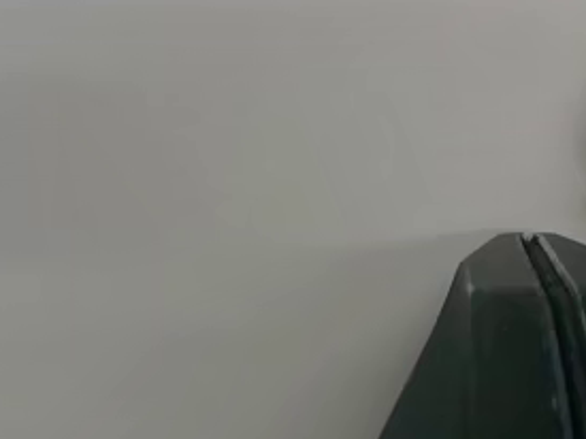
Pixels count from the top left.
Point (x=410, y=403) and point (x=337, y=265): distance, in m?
Somewhere around 0.033m.
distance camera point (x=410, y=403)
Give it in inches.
Depth: 2.6in.
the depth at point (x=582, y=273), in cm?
Maybe 7.2cm.
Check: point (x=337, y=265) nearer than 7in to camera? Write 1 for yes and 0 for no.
1
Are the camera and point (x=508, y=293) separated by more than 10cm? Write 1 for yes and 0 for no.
0
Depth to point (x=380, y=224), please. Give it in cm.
Maybe 10.0cm.
